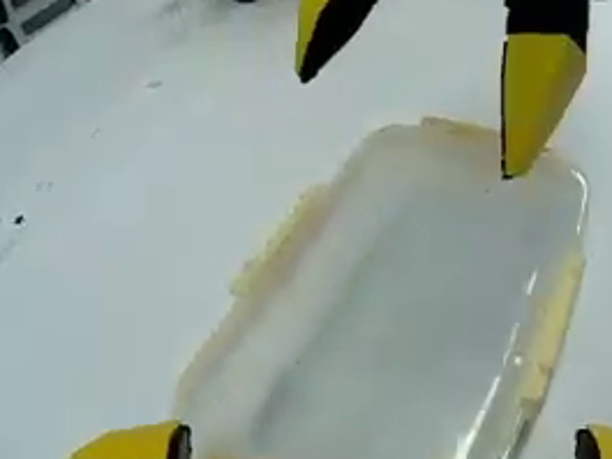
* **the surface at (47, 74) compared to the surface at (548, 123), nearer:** the surface at (548, 123)
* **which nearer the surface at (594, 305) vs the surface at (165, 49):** the surface at (594, 305)
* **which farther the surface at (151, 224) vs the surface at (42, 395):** the surface at (151, 224)
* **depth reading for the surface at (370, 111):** 36.7 centimeters
